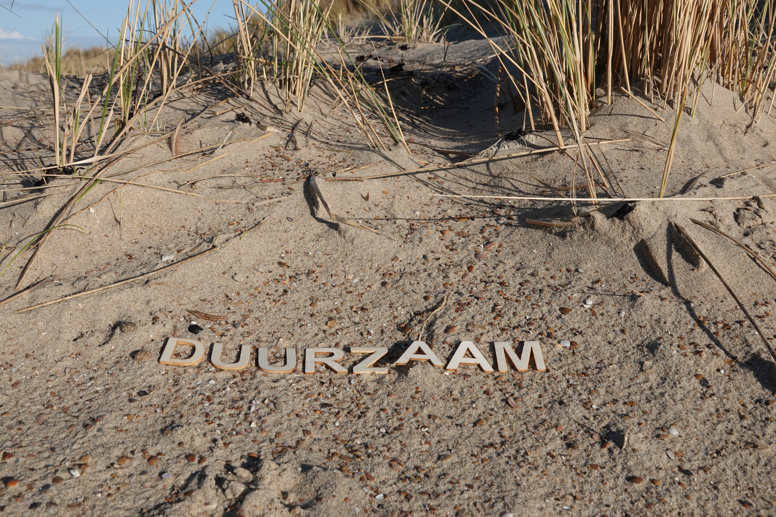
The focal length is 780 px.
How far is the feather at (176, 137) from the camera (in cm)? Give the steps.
Edge pixels: (180, 119), (175, 155)
Actual size ≈ 6.5 cm
Size in the image = √((180 − 175)² + (155 − 119)²) = 36 px
Distance = focal length × actual size / size in the image = 780 × 6.5 / 36 = 140.8 cm
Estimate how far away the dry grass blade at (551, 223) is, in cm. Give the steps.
Edge pixels: (525, 221), (571, 225)
Actual size ≈ 7.2 cm
Size in the image = √((571 − 525)² + (225 − 221)²) = 46 px
Distance = focal length × actual size / size in the image = 780 × 7.2 / 46 = 122.1 cm
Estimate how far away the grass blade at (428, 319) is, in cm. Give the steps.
Edge pixels: (447, 295), (417, 338)
Actual size ≈ 6.5 cm
Size in the image = √((447 − 417)² + (338 − 295)²) = 52 px
Distance = focal length × actual size / size in the image = 780 × 6.5 / 52 = 97.5 cm
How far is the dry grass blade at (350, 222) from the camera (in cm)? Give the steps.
Edge pixels: (311, 176), (398, 240)
Actual size ≈ 17.9 cm
Size in the image = √((398 − 311)² + (240 − 176)²) = 108 px
Distance = focal length × actual size / size in the image = 780 × 17.9 / 108 = 129.3 cm
